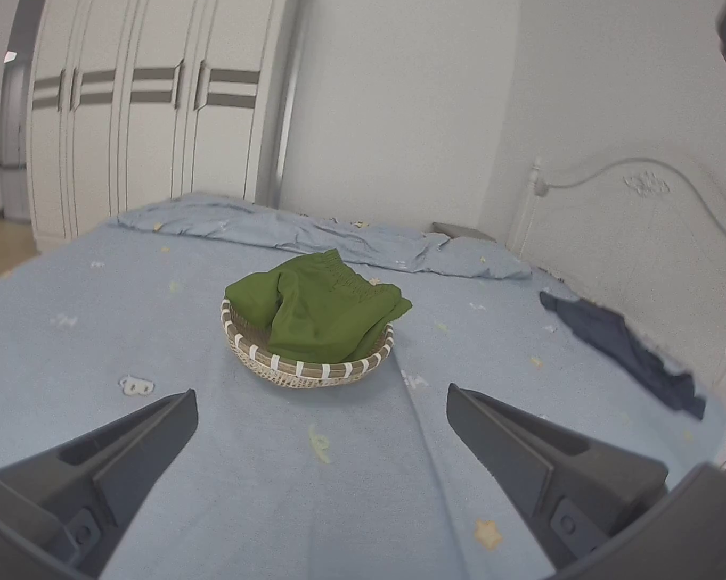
please estimate depth for pixel [313, 339] I'd estimate 338 millimetres.
Check whether pixel [395, 222] lies at a greater depth than pixel [92, 175]. yes
camera distance: pixel [130, 64] less than pixel [414, 417]? no
If I'm looking through this camera, how far away is pixel [212, 172]? That's 1161 millimetres.
Less than 700 millimetres from the camera: is that where pixel [381, 424] is? yes
How much is the distance from pixel [313, 339] to pixel [381, 424]? About 146 millimetres, straight-line.
Let me check the distance from pixel [130, 64] to pixel [92, 175]. Approximately 650 millimetres.
How far is pixel [212, 172] from pixel [395, 222]? roughly 1282 millimetres
